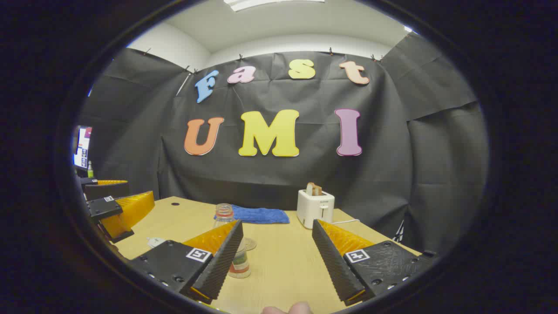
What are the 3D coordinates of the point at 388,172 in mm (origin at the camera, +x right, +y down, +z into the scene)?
(656, 81, 651)

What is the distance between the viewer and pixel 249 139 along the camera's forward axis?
82.1 cm

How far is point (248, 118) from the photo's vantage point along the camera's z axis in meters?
0.844

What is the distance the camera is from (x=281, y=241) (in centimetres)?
41.7

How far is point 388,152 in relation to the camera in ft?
2.162

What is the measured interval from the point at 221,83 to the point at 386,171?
144.5 centimetres

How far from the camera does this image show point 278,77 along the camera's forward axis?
884mm

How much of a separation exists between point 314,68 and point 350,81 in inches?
12.20

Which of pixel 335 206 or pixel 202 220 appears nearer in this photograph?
pixel 202 220

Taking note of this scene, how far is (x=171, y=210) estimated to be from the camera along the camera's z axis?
527 mm

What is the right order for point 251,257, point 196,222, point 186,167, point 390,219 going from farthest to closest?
point 186,167 → point 390,219 → point 196,222 → point 251,257

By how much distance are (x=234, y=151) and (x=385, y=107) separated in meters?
1.075

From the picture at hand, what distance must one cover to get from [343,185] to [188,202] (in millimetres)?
973

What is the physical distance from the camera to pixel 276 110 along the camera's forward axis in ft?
2.726

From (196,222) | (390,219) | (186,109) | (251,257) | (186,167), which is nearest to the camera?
(251,257)

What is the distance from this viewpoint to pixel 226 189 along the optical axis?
0.795 metres

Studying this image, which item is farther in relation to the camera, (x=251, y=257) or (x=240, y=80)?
(x=240, y=80)

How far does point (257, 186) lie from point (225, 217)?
1.897 ft

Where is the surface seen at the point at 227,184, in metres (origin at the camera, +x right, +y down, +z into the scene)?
(-0.324, 0.163, 0.793)

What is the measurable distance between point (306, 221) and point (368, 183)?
17.70 inches

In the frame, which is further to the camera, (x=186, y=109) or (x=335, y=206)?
(x=186, y=109)

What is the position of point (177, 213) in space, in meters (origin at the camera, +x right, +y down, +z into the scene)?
(-0.536, 0.308, 0.522)

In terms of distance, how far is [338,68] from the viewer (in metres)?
0.818
